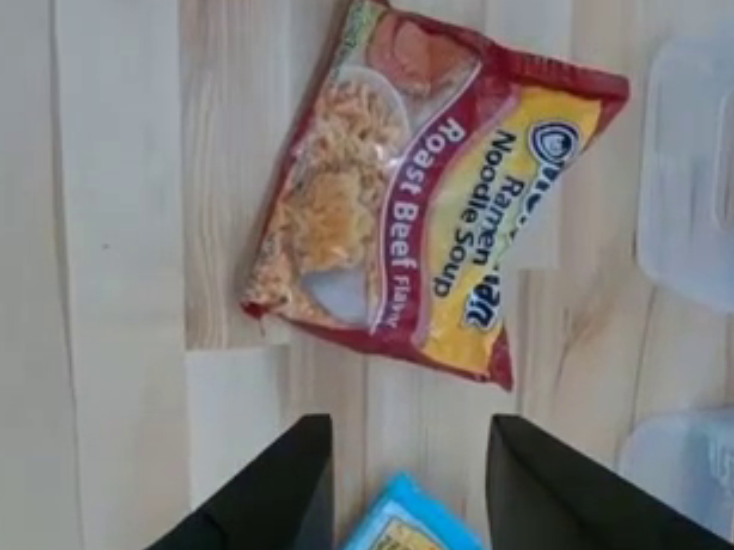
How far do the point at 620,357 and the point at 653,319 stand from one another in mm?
27

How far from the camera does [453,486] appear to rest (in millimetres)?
364

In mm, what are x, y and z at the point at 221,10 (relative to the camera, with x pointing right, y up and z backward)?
(-56, 100, -298)

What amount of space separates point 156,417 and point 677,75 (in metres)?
0.281

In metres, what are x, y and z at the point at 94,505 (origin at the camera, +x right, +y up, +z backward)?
(-0.109, -0.092, -0.299)

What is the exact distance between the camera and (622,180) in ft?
1.250

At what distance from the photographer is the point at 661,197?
37.7 cm

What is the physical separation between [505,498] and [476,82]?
9.08 inches

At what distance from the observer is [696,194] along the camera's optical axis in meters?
0.353

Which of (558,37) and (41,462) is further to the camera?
(558,37)

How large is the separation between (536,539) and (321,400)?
0.835 feet

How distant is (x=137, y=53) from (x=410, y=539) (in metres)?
0.230

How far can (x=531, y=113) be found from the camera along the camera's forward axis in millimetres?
299

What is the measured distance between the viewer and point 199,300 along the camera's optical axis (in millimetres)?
307

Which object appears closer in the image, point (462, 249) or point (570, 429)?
point (462, 249)

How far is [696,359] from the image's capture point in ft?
1.353

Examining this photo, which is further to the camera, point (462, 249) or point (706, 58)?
point (706, 58)

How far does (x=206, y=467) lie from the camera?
0.315 meters

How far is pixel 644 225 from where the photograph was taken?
15.22 inches

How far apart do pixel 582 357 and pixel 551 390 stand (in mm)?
23

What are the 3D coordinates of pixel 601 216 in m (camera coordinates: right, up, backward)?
(0.112, 0.028, -0.378)
